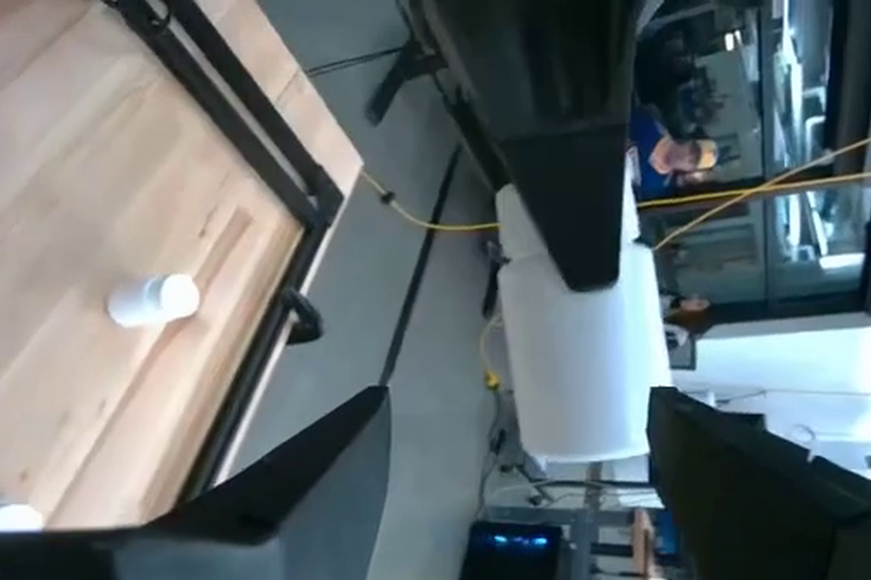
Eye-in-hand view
To reach the bottle at (584, 347), the hand has to go right.
The bottle at (584, 347) appears at a camera distance of 5.3 inches.
